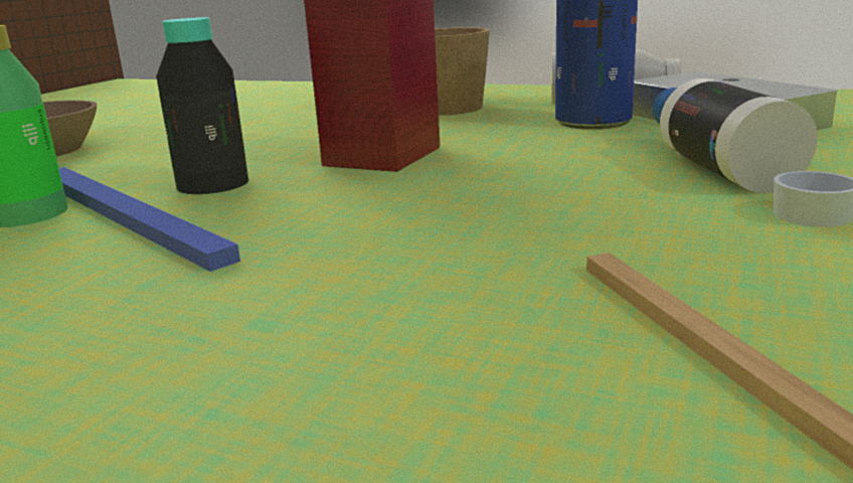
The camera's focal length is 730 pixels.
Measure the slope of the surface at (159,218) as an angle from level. ~0 degrees
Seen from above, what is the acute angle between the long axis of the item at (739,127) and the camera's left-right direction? ~83 degrees
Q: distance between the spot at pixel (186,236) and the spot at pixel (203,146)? ~12 centimeters
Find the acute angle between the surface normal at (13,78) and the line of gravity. ~62 degrees
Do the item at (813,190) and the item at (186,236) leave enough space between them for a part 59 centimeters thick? no
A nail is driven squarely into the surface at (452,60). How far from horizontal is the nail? ~7 degrees
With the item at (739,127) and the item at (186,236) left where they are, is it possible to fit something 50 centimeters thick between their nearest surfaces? no
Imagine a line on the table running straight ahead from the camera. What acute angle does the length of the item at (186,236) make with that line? ~42 degrees
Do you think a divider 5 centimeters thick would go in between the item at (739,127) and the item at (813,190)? no
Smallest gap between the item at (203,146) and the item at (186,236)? ~4 centimeters
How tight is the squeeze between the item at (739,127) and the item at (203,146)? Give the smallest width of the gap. ~29 centimeters
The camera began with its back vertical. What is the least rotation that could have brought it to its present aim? ~21 degrees
